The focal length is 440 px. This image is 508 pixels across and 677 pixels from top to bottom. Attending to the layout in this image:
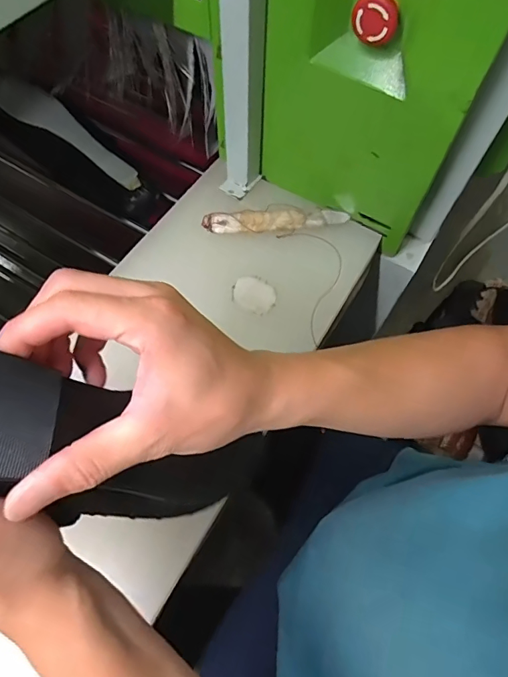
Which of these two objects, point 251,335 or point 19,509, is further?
point 251,335

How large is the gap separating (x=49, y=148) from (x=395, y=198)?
45.5 cm

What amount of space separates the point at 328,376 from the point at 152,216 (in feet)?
1.351

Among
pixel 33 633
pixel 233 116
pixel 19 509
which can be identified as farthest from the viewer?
pixel 233 116

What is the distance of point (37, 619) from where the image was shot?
0.756 ft

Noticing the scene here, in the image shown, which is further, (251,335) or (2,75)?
(2,75)

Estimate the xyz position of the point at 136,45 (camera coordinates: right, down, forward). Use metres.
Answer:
(-0.141, -0.353, 0.513)

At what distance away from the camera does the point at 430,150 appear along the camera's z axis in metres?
0.410

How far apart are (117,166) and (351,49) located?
1.098ft

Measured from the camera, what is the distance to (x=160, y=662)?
0.265 metres

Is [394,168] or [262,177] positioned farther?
[262,177]

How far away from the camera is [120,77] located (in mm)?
541

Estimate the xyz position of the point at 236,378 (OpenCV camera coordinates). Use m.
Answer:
(-0.009, 0.021, 0.245)

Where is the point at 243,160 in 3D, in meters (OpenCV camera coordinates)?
(-0.012, -0.211, 0.514)

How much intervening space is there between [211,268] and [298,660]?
38.7cm

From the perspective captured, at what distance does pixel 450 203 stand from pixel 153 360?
17.04 inches

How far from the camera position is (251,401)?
0.253 meters

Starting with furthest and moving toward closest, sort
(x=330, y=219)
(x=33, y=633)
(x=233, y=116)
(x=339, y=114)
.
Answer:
(x=330, y=219) > (x=233, y=116) > (x=339, y=114) > (x=33, y=633)

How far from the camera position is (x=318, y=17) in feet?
1.338

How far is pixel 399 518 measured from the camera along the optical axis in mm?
308

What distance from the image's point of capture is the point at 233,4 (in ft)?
1.185

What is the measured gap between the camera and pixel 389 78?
14.83 inches

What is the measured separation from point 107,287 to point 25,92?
1.603 feet
